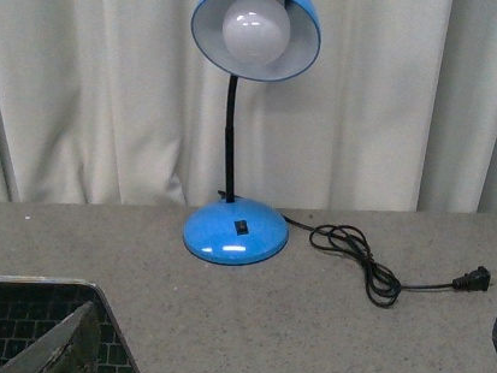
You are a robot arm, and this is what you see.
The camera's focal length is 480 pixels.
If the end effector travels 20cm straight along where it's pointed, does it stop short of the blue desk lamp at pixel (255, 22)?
Yes.
